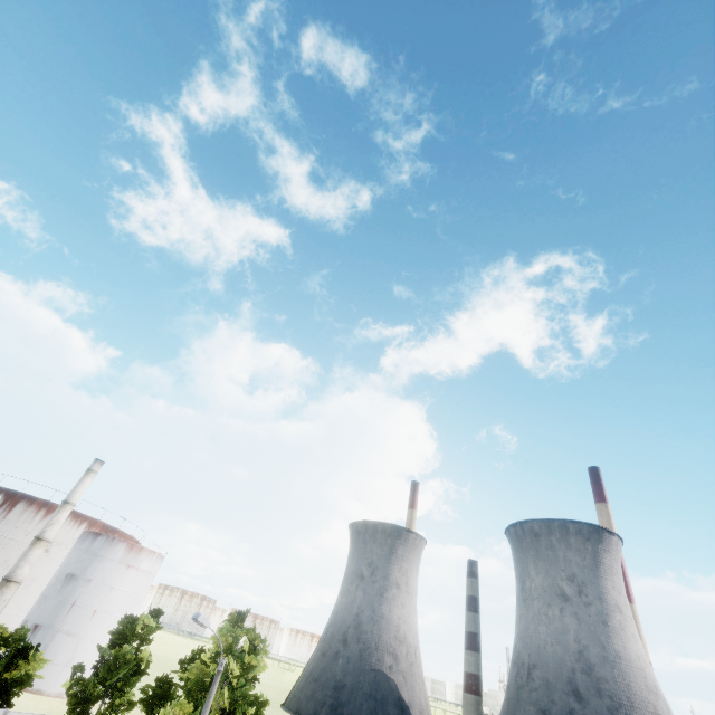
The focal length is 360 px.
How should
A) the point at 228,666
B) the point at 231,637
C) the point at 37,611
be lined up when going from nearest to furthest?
the point at 228,666
the point at 231,637
the point at 37,611

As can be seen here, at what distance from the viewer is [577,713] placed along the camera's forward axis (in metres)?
58.2

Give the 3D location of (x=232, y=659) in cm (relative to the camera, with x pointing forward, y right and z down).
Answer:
(1994, -695, 1685)

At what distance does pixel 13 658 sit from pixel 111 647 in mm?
5739

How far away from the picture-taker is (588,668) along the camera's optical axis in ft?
204

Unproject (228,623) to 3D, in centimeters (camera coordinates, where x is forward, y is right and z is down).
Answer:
(2125, -767, 1584)

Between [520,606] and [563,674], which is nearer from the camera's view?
[563,674]

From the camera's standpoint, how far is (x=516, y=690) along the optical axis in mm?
66625

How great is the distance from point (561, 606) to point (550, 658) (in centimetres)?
920

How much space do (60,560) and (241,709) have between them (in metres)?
81.1

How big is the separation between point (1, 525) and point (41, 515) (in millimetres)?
6107

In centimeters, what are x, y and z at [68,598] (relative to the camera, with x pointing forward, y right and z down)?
(4816, -3890, 3243)

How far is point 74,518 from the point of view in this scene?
77.4 m

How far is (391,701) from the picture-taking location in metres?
77.9

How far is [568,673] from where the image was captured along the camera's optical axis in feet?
205

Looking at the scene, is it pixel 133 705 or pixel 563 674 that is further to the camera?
pixel 563 674

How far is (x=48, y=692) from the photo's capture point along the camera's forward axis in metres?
43.2

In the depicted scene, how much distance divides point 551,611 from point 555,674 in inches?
388

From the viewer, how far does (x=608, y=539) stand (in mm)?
77062

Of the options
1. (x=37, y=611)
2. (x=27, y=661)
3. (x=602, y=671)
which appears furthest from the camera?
(x=602, y=671)

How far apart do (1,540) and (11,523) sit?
10.0 ft

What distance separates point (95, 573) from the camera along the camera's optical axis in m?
50.3

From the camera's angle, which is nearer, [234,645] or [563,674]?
[234,645]
